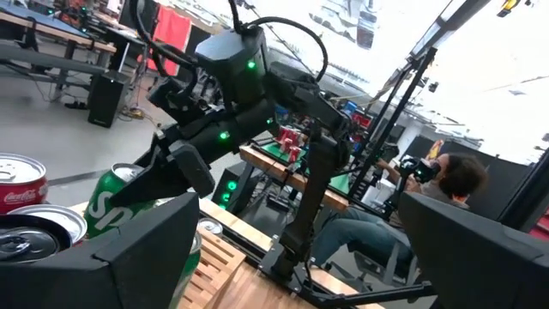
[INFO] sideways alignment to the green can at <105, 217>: left 0.188 m
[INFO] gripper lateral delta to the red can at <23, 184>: left 0.234 m
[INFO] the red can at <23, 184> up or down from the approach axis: down
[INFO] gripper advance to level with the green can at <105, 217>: 0.151 m
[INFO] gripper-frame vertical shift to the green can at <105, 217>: down 0.102 m
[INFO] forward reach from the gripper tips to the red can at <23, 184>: 0.123 m
